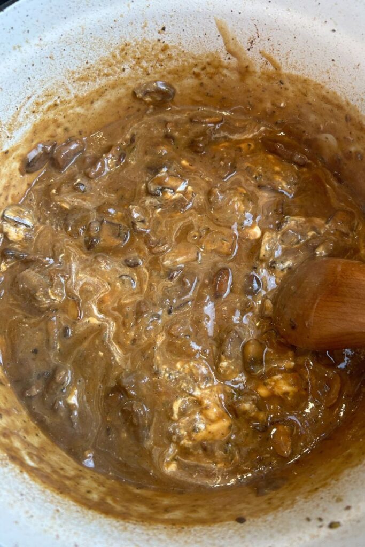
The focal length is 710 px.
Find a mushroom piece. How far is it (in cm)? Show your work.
Position in the image: (155, 92)
Edge pixels: (133, 92), (175, 92)
Apparent size = 175 - 133 = 42 px
Physical size ≈ 2.4 cm
Depth = focal length × physical size / apparent size = 710 × 2.4 / 42 = 40.6 cm
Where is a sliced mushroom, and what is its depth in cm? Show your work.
Position in the image: (230, 356)
Edge pixels: (226, 380), (234, 328)
Apparent size = √((234 - 226)² + (380 - 328)²) = 53 px
Physical size ≈ 2.7 cm
Depth = focal length × physical size / apparent size = 710 × 2.7 / 53 = 36.2 cm
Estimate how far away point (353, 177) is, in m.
0.401
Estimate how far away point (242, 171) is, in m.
0.408
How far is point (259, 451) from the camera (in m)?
0.370
